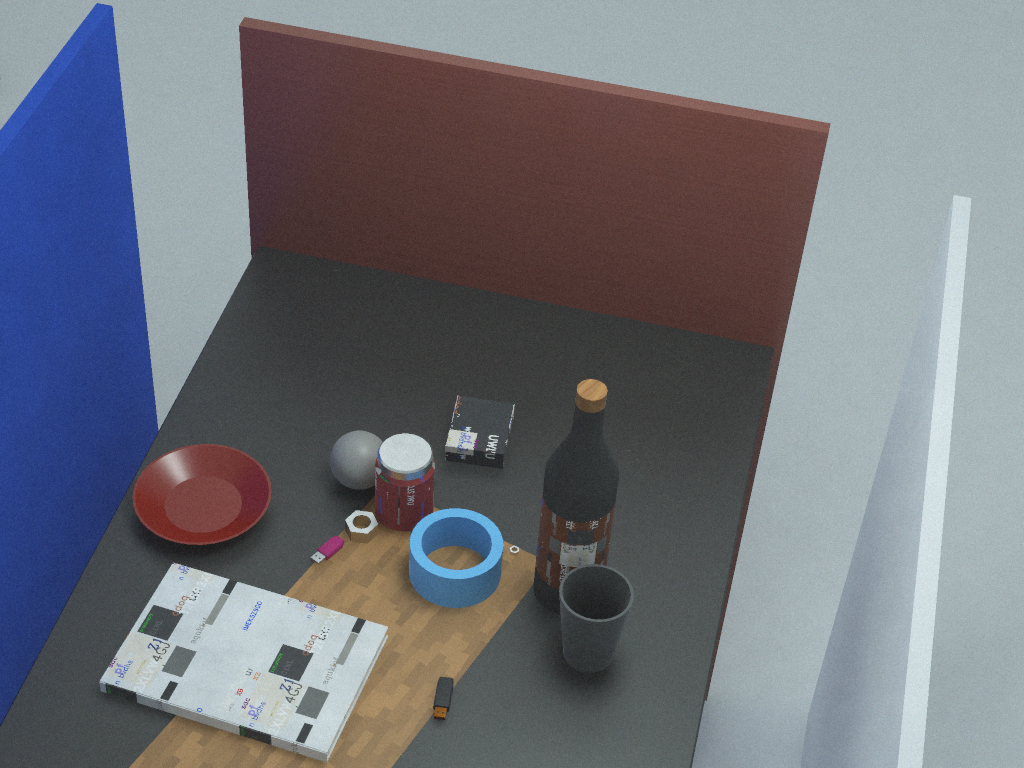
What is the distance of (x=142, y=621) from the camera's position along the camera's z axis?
1.91 metres

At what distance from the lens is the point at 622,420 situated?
219.3 cm

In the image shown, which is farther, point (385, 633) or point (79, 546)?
point (79, 546)

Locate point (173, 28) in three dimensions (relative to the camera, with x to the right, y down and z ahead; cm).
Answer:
(-74.7, -78.4, 404.9)

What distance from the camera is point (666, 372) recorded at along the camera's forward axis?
2258 mm

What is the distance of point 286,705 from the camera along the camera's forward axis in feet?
6.06

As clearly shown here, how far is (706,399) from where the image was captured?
2.23m

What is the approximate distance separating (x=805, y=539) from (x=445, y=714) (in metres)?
1.32

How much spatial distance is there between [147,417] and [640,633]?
978 millimetres

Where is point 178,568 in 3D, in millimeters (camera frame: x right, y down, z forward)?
(-358, 198, 1968)

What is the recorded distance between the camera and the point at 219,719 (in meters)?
1.83

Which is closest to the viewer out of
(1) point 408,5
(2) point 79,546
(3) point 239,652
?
(3) point 239,652

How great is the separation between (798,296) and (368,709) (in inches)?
72.83

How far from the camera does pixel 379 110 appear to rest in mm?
2198

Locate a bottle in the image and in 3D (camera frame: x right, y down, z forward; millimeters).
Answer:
(576, 498), at (65, 115, 1844)

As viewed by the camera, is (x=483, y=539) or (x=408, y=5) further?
(x=408, y=5)

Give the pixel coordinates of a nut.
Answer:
(358, 521)

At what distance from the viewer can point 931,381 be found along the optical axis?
1.92 metres

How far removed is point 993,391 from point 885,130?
0.80 meters
